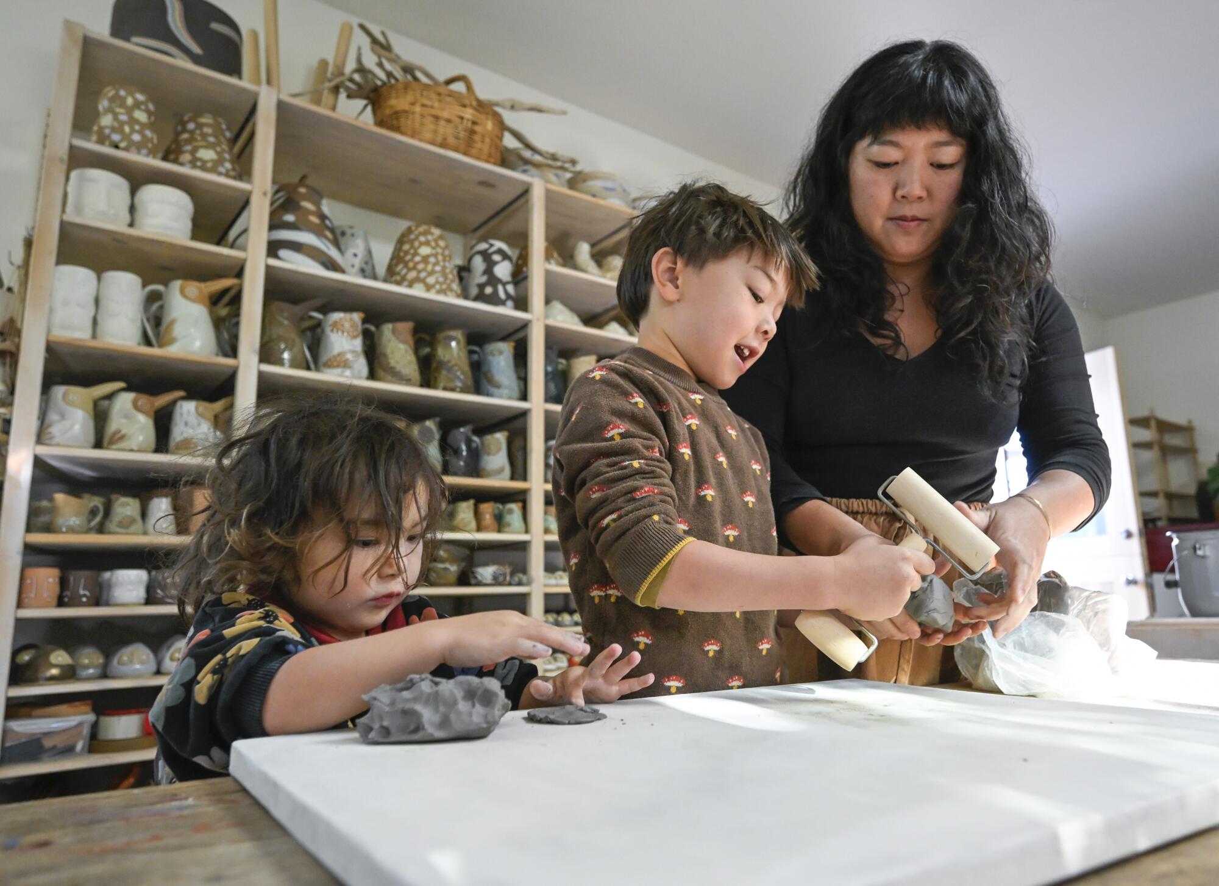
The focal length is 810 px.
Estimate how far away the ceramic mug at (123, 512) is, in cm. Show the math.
Edges: (103, 524), (144, 524)
Physical size ~ 8.0 cm
Size in pixels = 144 - 103 = 41 px
Depth = focal length * physical size / size in pixels = 810 * 8.0 / 41 = 158.0 cm
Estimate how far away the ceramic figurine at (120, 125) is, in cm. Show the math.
Edges: (125, 86), (125, 151)
Physical size ~ 13.8 cm
Size in pixels = 151 - 86 = 65 px
Depth = focal length * physical size / size in pixels = 810 * 13.8 / 65 = 172.0 cm
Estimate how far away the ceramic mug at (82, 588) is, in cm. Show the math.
Edges: (61, 588), (99, 588)
Physical size ~ 7.1 cm
Size in pixels = 99 - 61 = 38 px
Depth = focal length * physical size / size in pixels = 810 * 7.1 / 38 = 151.3 cm
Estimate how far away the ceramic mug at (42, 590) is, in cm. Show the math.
Edges: (19, 587), (60, 587)
Physical size ~ 7.5 cm
Size in pixels = 60 - 19 = 41 px
Depth = focal length * physical size / size in pixels = 810 * 7.5 / 41 = 148.2 cm
